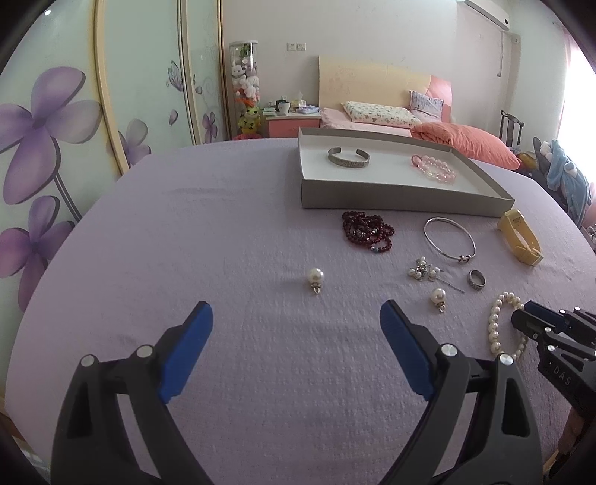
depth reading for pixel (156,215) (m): 0.242
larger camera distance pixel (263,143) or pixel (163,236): pixel (263,143)
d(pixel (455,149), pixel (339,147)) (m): 0.259
